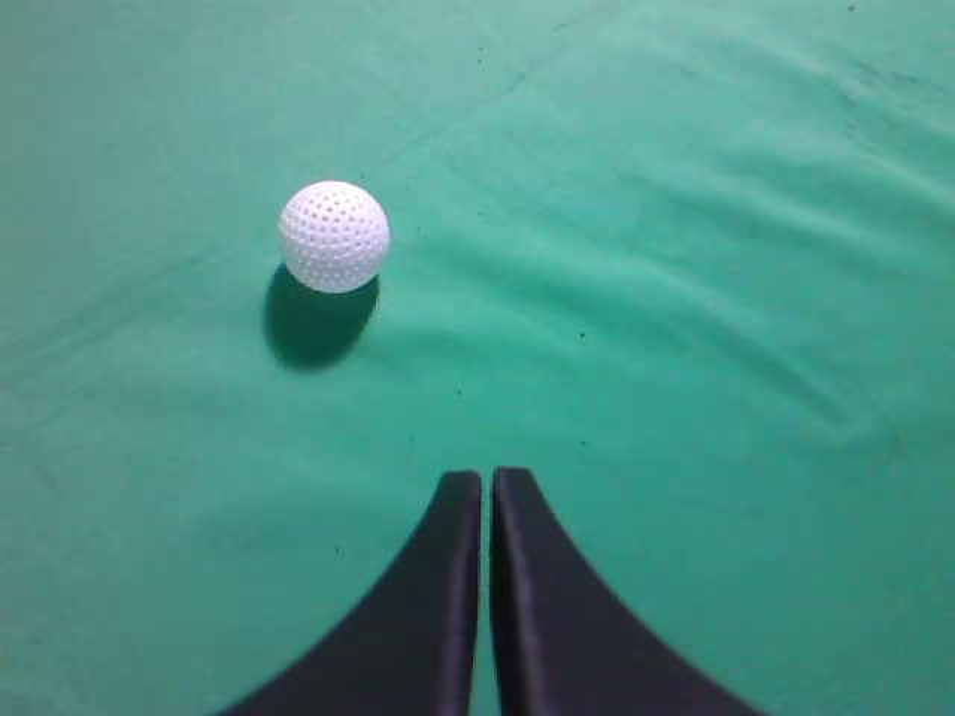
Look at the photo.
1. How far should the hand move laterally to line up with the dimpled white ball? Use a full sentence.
The side-to-side move that centers the gripper on the dimpled white ball is 5.2 cm to the left.
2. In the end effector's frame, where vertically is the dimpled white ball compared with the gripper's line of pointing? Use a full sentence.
In the tool frame, the dimpled white ball's up/down displacement from the approach line is 1.8 cm up.
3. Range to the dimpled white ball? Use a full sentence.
The distance between the lens and the dimpled white ball is 24.9 cm.
